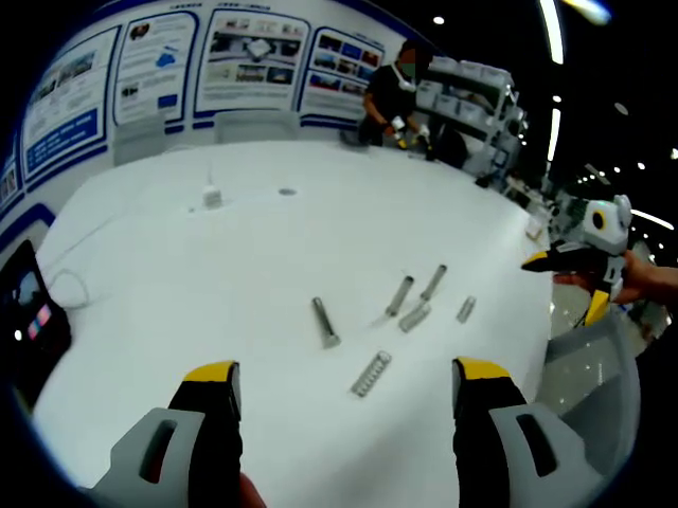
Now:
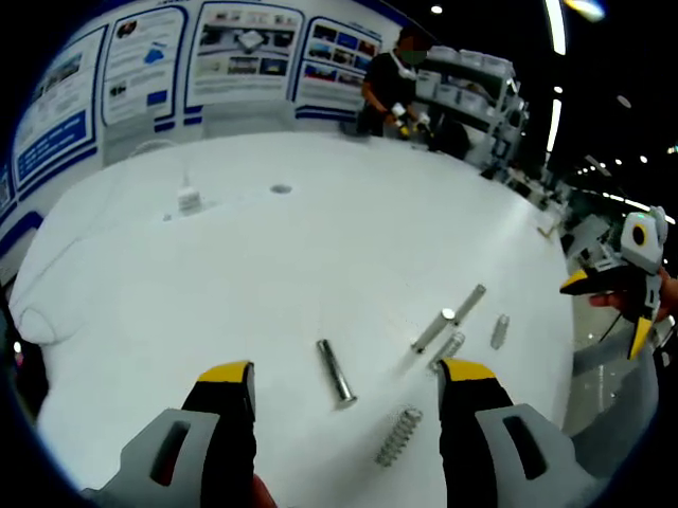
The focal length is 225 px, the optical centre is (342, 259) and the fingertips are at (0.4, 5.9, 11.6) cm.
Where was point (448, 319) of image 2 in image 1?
[418, 293]
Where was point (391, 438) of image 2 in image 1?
[365, 375]
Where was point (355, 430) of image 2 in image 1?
[337, 363]
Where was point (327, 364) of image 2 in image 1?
[320, 314]
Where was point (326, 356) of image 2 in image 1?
[320, 308]
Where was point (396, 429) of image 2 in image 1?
[370, 368]
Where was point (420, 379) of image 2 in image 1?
[391, 333]
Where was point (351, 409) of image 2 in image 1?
[335, 349]
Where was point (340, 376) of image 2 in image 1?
[330, 320]
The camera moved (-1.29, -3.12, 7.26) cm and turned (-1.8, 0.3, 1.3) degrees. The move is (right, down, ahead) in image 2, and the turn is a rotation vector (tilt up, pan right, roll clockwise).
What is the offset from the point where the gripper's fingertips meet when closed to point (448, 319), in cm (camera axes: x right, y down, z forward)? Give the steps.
Match in image 1: (418, 293)
Lens distortion: too large to triangulate
Depth ≈ 15.9 cm
Right of the camera ≈ 8.3 cm
Down from the camera ≈ 4.7 cm
Offset = (right, down, depth) - fingertips = (8.3, 4.7, 15.9) - (0.4, 5.9, 11.6) = (7.9, -1.2, 4.3) cm
Between the fingers? no
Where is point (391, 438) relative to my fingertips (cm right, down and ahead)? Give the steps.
Match in image 1: (365, 375)
Lens distortion: too large to triangulate
Depth ≈ 12.2 cm
Right of the camera ≈ 3.5 cm
Down from the camera ≈ 13.0 cm
Offset = (right, down, depth) - fingertips = (3.5, 13.0, 12.2) - (0.4, 5.9, 11.6) = (3.1, 7.1, 0.6) cm
Between the fingers? no
